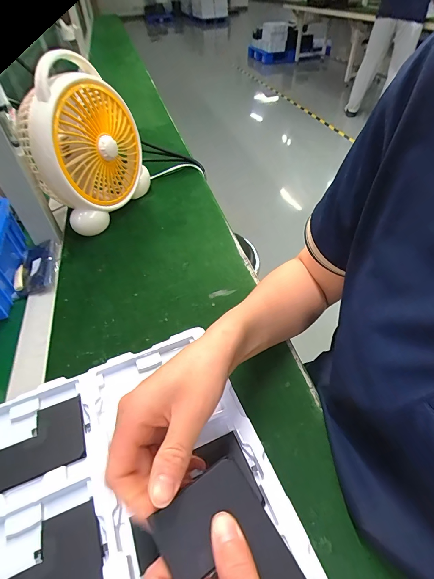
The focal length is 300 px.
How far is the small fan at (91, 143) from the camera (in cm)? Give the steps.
Edges: (40, 57), (146, 194)
Actual size ≈ 31.2 cm
Size in the image = √((146 - 40)² + (194 - 57)²) = 173 px
Depth = focal length · actual size / size in the image = 300 · 31.2 / 173 = 54.1 cm
